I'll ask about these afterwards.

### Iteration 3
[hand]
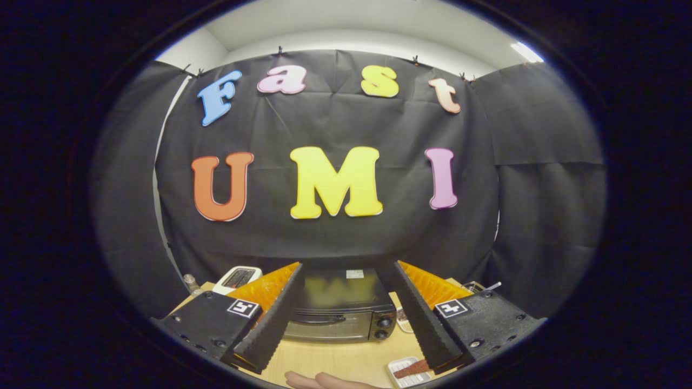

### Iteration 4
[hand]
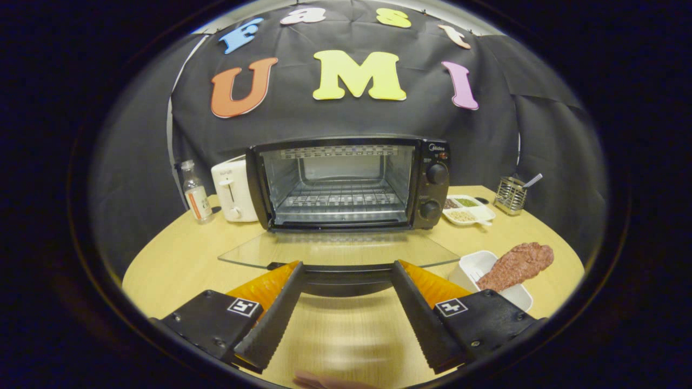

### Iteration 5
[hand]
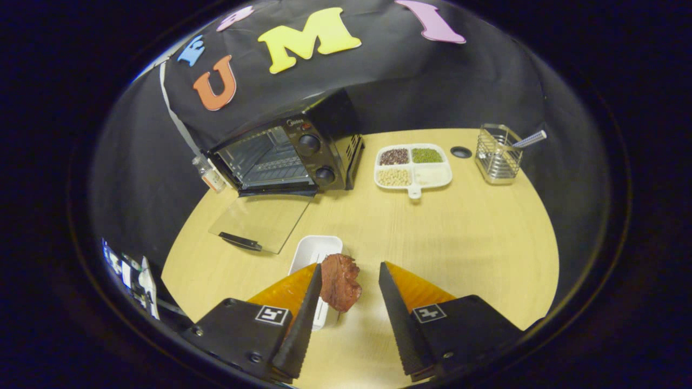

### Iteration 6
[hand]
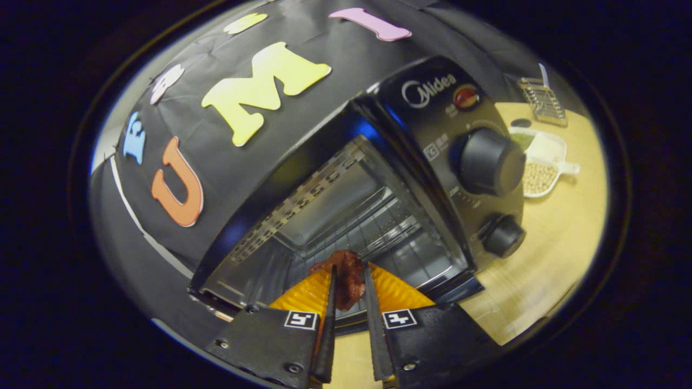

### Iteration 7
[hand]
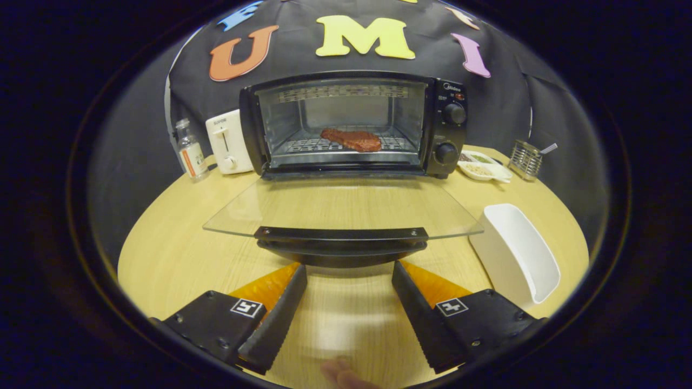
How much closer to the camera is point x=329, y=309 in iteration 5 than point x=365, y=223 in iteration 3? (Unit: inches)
18.8
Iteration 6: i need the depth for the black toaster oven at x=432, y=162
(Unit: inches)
2.6
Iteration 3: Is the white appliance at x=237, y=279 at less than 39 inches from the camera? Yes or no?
yes
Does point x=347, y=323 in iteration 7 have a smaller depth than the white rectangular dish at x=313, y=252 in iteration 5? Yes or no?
yes
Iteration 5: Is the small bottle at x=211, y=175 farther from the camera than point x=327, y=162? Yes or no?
yes
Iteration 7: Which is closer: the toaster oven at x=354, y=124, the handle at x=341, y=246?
handle
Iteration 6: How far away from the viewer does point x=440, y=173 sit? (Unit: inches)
2.7
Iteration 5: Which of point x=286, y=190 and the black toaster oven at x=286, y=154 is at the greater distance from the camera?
black toaster oven at x=286, y=154
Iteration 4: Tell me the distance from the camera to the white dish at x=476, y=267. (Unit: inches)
7.6
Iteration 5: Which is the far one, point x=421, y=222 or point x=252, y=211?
point x=252, y=211
